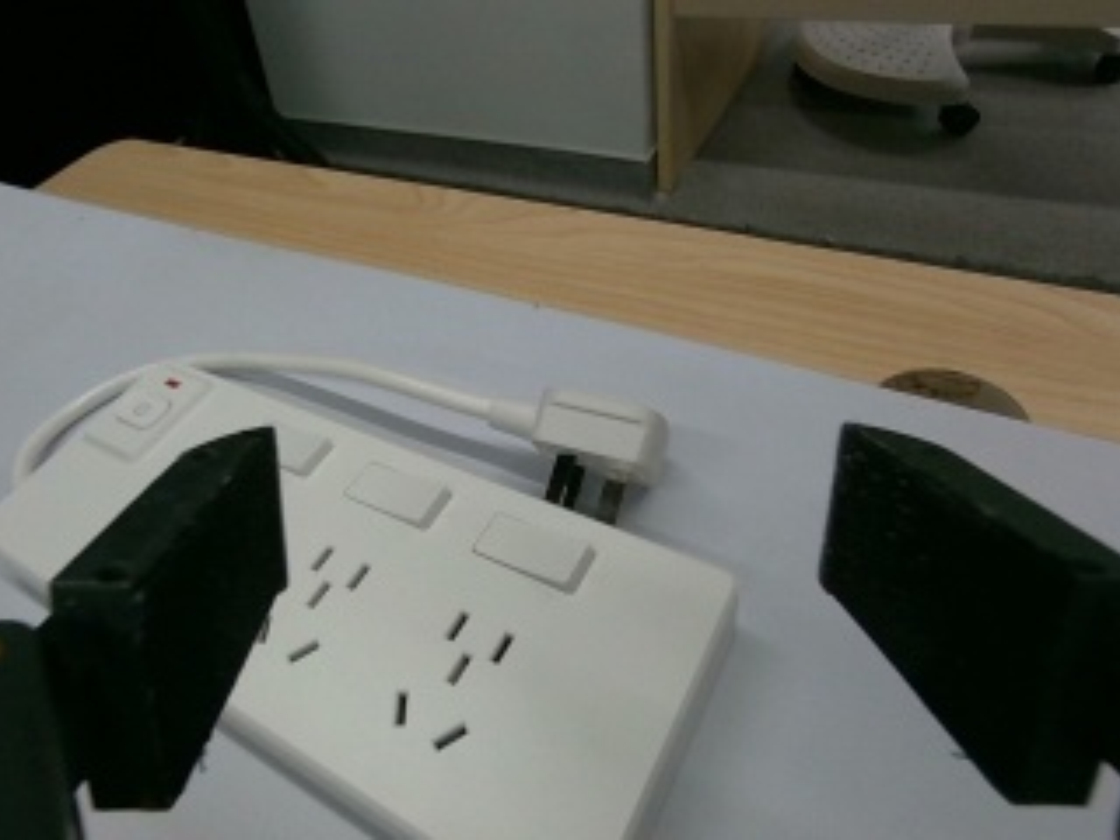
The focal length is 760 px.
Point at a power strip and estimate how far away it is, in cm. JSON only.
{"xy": [488, 656], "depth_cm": 17.6}
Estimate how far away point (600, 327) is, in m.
0.287
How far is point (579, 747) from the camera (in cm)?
15.9
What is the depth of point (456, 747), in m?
0.164
